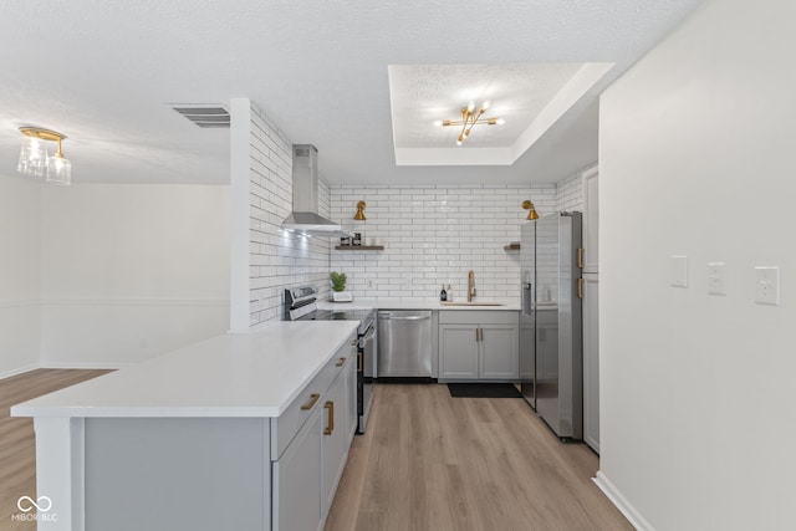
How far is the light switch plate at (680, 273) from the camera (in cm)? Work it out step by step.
Opposite edges: (679, 255), (679, 287)
Actual size ≈ 14.3 cm
Apparent size = 287 − 255 = 32 px
Focal length ≈ 410 px
Depth = focal length × actual size ÷ apparent size = 410 × 14.3 ÷ 32 = 183.2 cm
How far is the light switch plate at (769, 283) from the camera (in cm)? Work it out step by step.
Opposite edges: (767, 266), (767, 305)
Actual size ≈ 12.8 cm
Apparent size = 305 − 266 = 39 px
Depth = focal length × actual size ÷ apparent size = 410 × 12.8 ÷ 39 = 134.6 cm
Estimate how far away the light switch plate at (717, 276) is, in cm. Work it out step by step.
Opposite edges: (716, 262), (716, 295)
Actual size ≈ 13.0 cm
Apparent size = 295 − 262 = 33 px
Depth = focal length × actual size ÷ apparent size = 410 × 13.0 ÷ 33 = 161.5 cm
